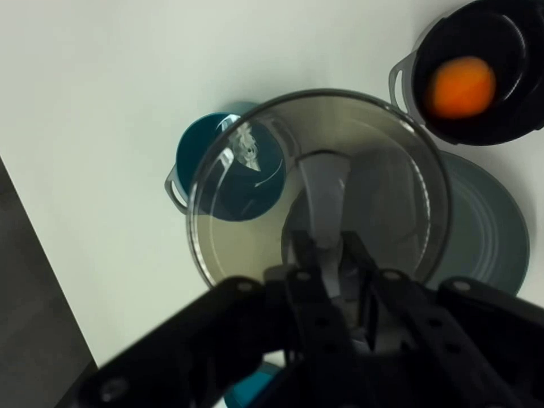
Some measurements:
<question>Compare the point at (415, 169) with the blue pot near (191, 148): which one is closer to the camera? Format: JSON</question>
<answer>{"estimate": "point at (415, 169)"}</answer>
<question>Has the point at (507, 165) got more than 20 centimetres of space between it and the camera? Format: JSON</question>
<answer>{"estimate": true}</answer>
